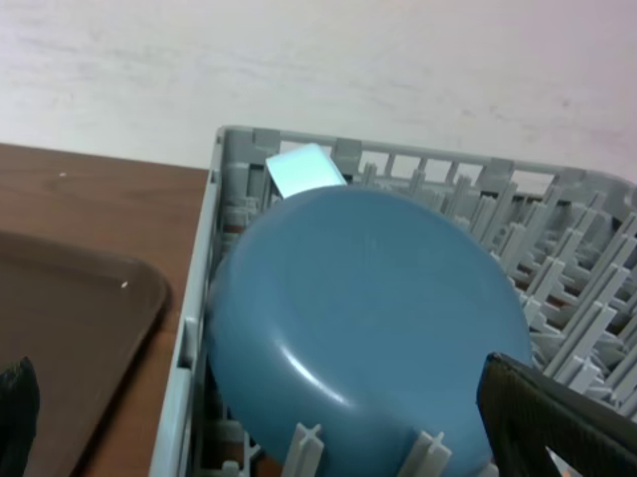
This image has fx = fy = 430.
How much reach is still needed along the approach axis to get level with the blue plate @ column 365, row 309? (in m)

0.111 metres

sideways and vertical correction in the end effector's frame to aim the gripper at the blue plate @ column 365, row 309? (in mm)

Right 53 millimetres, down 53 millimetres

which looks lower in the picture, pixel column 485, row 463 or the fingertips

Pixel column 485, row 463

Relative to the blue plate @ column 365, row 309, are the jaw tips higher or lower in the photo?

Lower

